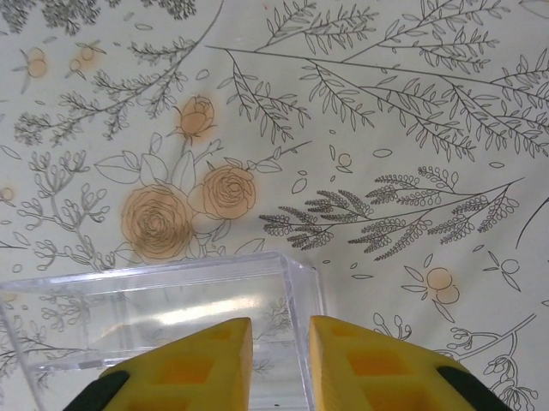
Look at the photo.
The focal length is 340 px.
What depth does the camera see the spot at pixel 336,143 at? -> 6.0 inches.
depth check: the spot at pixel 499,192 vs the spot at pixel 214,318, which is farther -> The spot at pixel 214,318.
From where this photo was taken, how far away is the spot at pixel 510,331? -> 5.7 inches.
Give an estimate of the distance between the spot at pixel 336,143 and the spot at pixel 511,187. -> 3.0 inches.
Kindly provide the distance between the spot at pixel 499,192 and the spot at pixel 392,144. -> 2.0 inches.
Say the depth of the spot at pixel 309,230. -> 6.2 inches.
